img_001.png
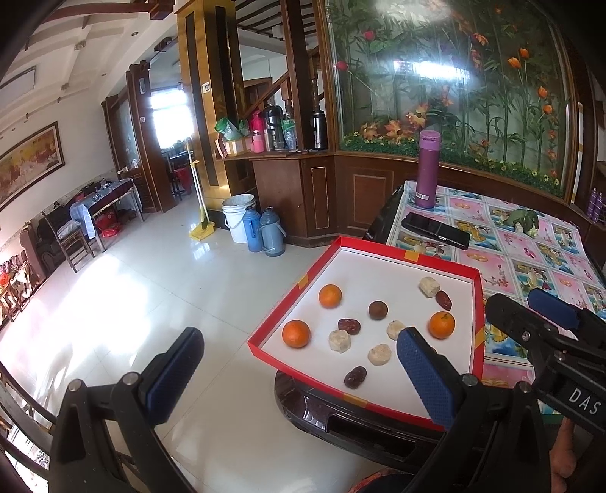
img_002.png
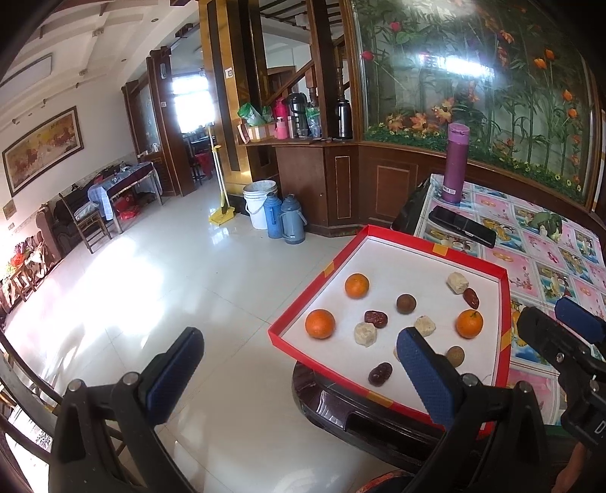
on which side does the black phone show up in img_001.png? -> Right
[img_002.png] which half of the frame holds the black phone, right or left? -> Right
